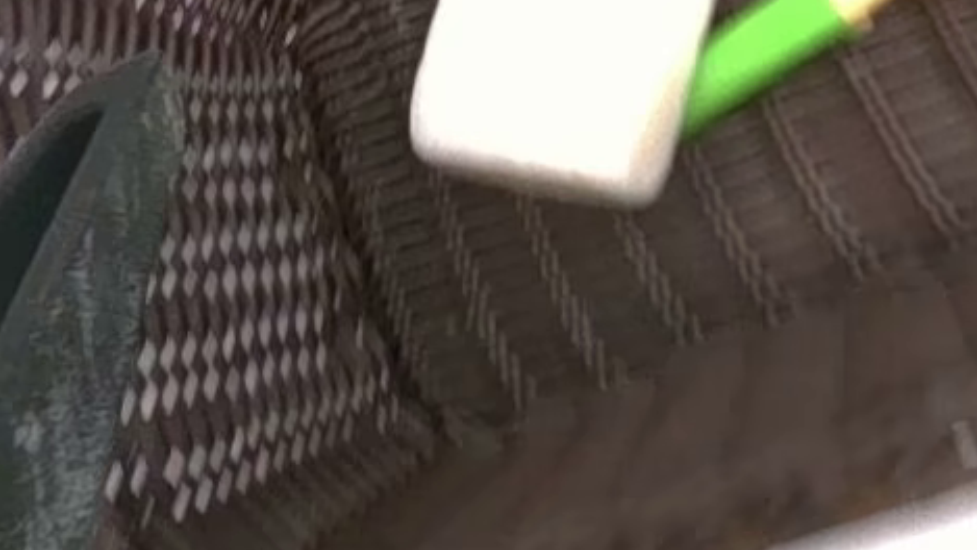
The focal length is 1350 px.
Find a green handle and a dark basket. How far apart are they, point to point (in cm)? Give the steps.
Green handle: pixel (788, 26), depth ≈ 28.0 cm
Dark basket: pixel (503, 405), depth ≈ 31.9 cm
Offset in the image plane ≈ 10.5 cm
Depth offset = 31.9 - 28.0 = 3.9 cm
Total distance = √(offset in the image plane² + depth offset²) = √(10.5² + 3.9²) = 11.2 cm
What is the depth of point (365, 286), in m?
0.336
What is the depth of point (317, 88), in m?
0.350
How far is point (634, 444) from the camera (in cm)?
25.3
